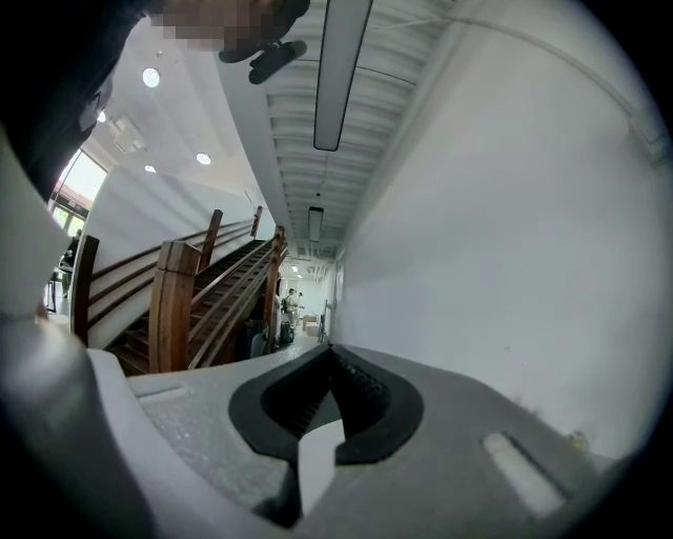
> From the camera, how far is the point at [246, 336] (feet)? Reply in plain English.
Along the camera's viewing axis, the point at [246, 336] is 5.7 ft out.
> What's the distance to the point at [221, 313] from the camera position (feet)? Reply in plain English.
Looking through the camera, the point at [221, 313] is about 5.4 ft away.
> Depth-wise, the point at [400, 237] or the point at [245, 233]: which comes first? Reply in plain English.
In the depth comparison of the point at [400, 237] and the point at [245, 233], the closer one is the point at [400, 237].
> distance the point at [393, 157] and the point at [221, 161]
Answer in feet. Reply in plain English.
Measured in 3D, the distance from the point at [393, 157] to the point at [221, 161] is 8.8 ft.
